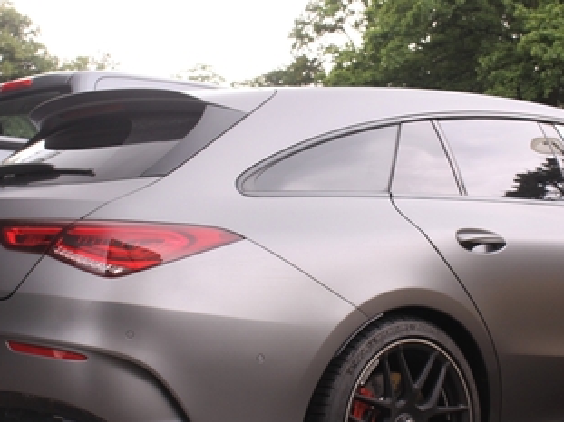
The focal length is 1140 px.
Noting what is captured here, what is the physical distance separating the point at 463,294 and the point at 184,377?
3.66 ft

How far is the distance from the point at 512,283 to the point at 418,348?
0.53 m

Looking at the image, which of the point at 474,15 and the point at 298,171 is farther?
the point at 474,15

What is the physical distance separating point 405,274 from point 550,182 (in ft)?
3.71

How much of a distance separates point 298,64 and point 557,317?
5537 cm

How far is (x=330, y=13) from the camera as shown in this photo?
5658 cm

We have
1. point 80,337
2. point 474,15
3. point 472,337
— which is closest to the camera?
point 80,337

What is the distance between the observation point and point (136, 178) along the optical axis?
3.64 metres

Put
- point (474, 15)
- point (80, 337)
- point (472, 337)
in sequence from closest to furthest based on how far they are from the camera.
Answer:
point (80, 337)
point (472, 337)
point (474, 15)

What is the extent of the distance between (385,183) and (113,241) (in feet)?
3.55

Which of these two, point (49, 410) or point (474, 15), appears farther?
point (474, 15)

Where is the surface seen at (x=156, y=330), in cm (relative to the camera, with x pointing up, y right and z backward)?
(-35, -36, -335)

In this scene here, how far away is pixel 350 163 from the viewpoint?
4.01 meters

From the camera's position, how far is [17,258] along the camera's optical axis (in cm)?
359

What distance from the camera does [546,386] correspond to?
4.30 metres

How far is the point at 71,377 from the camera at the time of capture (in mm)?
3371

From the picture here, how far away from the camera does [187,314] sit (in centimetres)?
338

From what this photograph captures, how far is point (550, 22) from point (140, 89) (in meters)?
29.5

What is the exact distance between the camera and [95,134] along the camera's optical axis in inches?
158

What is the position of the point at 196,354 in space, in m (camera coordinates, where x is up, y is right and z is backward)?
(-0.42, -0.25, -3.38)

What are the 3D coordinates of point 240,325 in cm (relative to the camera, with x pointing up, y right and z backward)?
(-34, -12, -344)

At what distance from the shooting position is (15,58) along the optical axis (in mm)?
78459
